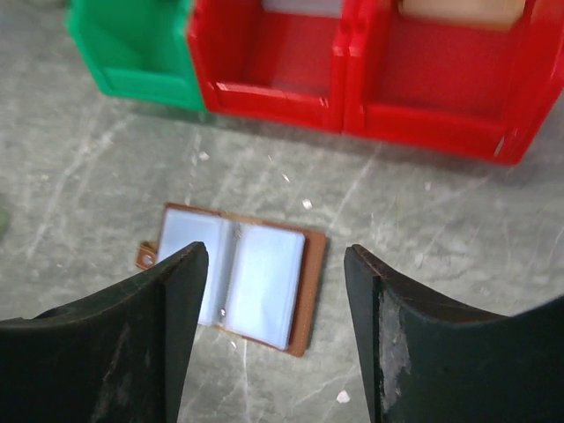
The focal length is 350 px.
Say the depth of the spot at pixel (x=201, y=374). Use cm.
Roughly 31.7 centimetres from the viewpoint.

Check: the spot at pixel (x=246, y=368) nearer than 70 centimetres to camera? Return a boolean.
True

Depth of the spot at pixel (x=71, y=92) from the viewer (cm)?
Estimated at 38.8 centimetres.

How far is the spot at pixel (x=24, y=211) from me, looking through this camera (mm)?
Depth: 397 millimetres.

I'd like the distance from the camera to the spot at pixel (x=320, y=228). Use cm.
Estimated at 29.4 centimetres.

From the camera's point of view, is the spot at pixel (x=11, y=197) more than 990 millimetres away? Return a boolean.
False

